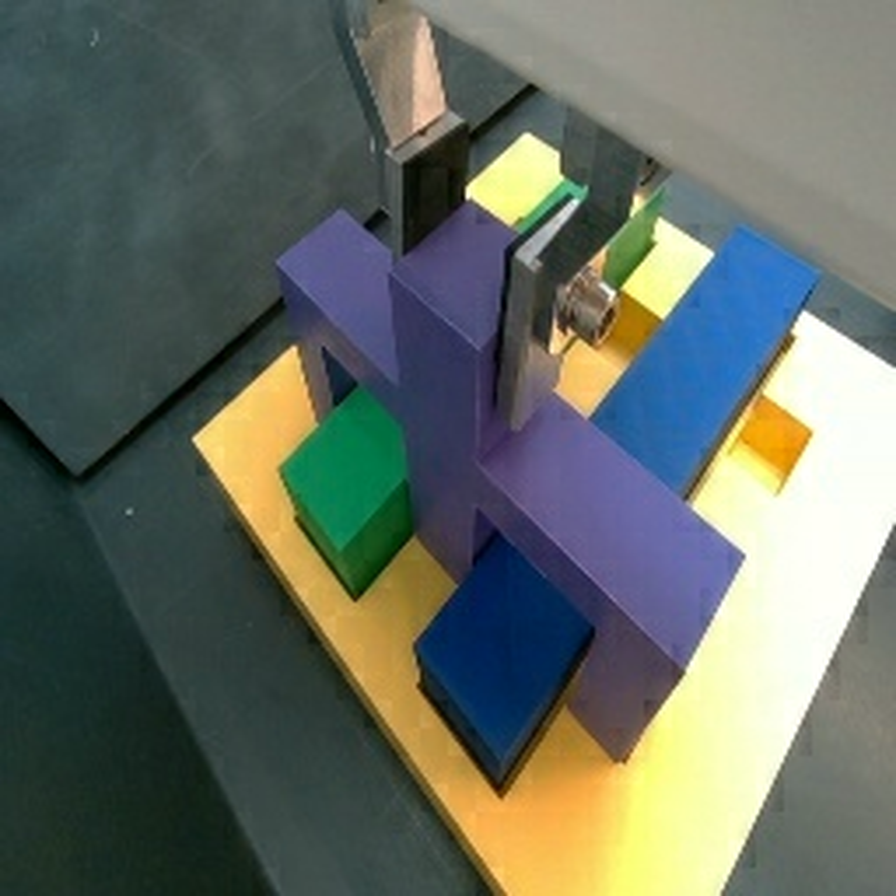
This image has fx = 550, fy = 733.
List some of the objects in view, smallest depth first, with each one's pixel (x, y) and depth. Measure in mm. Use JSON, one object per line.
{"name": "blue block", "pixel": [505, 649], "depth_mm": 165}
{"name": "green block", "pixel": [348, 488], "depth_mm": 192}
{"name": "blue block", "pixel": [680, 397], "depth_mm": 200}
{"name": "yellow board", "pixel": [806, 484], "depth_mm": 212}
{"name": "black flat panel", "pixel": [159, 162], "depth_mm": 308}

